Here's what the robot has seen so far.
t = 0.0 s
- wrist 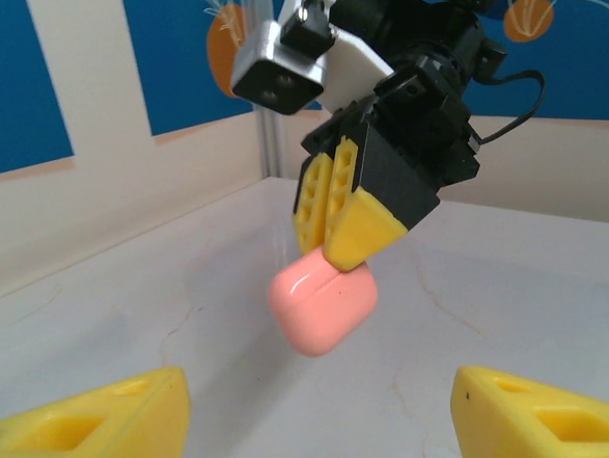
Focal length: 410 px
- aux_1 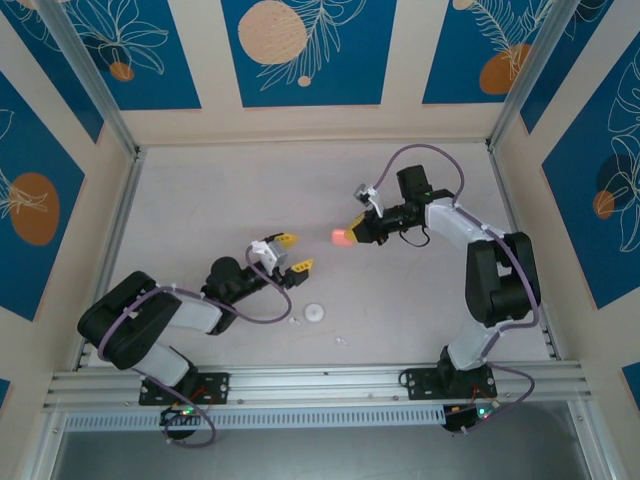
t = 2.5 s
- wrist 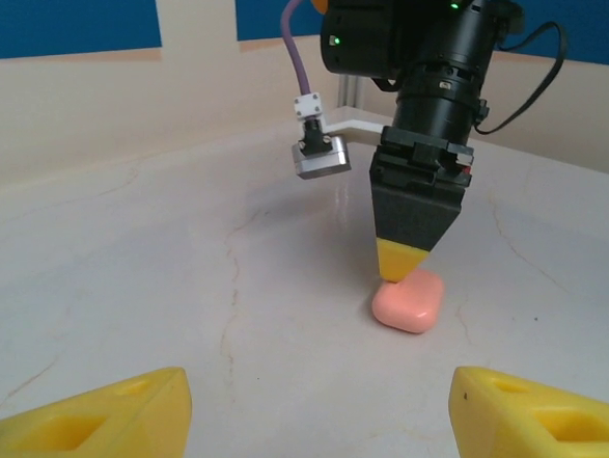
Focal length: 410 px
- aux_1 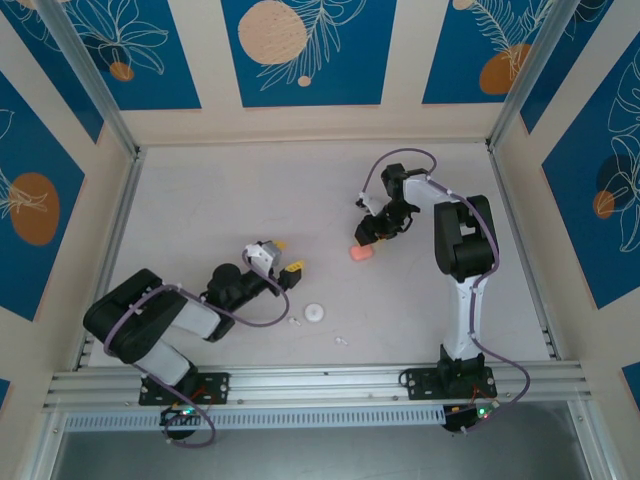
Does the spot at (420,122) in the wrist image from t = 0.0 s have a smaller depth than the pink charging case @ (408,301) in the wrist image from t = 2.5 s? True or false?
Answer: true
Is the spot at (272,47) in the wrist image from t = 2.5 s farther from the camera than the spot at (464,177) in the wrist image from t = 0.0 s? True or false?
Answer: true
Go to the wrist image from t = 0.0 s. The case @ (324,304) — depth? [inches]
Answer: 7.5 inches
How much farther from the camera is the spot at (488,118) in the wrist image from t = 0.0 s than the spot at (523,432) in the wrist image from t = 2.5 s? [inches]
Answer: 22.4 inches
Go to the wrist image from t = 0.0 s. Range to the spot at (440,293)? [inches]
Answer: 16.3 inches
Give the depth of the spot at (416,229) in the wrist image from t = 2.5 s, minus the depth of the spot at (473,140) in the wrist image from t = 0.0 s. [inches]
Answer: 1.7 inches
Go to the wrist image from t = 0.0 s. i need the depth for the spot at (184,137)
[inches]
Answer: 27.3 inches
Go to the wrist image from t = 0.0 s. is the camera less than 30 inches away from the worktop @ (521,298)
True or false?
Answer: true
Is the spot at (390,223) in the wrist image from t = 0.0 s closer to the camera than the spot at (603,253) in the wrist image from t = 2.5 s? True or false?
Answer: true
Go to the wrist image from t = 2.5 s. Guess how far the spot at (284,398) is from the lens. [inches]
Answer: 9.1 inches
